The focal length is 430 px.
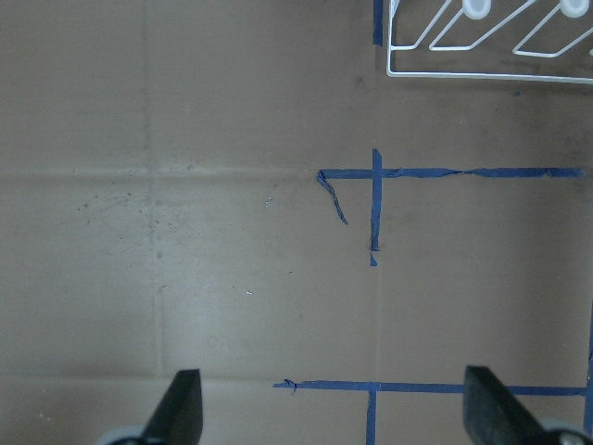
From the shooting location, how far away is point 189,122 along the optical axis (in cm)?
47.4

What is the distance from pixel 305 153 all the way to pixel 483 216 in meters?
0.202

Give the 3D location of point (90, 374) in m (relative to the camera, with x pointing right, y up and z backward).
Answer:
(-0.247, -0.180, -0.510)

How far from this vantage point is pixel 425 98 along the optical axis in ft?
1.491

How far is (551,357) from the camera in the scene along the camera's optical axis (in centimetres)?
47.1

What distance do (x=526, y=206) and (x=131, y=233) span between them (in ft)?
1.427

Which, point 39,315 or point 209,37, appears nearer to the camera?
point 209,37

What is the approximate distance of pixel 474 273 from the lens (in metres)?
0.468

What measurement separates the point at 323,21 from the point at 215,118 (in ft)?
0.504

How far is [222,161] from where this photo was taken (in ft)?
1.559

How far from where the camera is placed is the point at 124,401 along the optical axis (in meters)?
0.511

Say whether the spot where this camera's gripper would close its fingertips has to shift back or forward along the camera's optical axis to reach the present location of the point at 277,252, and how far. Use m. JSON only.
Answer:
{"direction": "forward", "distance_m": 0.321}

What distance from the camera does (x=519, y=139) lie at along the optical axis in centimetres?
45.2

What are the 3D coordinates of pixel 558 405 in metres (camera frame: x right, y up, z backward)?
(0.288, -0.203, -0.475)

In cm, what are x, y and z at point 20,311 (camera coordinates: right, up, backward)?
(-32.9, -10.6, -50.9)

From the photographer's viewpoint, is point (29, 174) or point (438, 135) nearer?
point (438, 135)

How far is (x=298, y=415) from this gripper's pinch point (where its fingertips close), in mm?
375

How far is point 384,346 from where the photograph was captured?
48.2cm

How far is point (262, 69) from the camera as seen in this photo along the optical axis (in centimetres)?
46.3

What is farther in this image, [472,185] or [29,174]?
[29,174]

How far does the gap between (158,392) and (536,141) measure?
506mm

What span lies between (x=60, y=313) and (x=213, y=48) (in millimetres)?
352

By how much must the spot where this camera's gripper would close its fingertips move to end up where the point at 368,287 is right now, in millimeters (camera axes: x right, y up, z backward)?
(66, -15, -317)

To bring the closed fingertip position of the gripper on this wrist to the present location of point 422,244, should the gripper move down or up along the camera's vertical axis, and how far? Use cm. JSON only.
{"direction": "up", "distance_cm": 3.4}

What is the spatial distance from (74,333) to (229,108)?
31.9 cm
